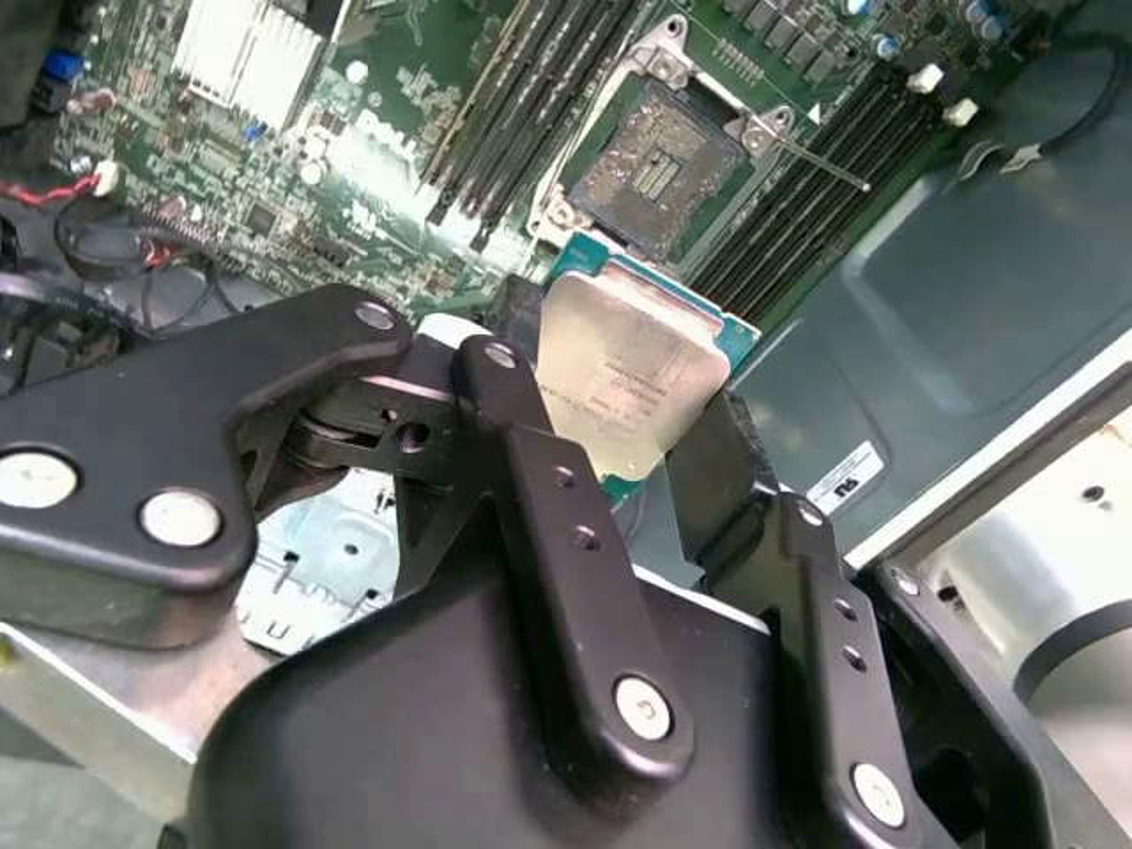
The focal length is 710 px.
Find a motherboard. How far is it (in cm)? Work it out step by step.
Pixel: (411, 151)
Opposite edges: (55, 164), (929, 164)
Apparent size = 929 - 55 = 874 px
Actual size ≈ 36.7 cm
Depth = focal length × actual size / apparent size = 710 × 36.7 / 874 = 29.8 cm
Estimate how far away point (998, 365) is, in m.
0.213
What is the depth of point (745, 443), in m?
0.137
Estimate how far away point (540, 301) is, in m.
0.138
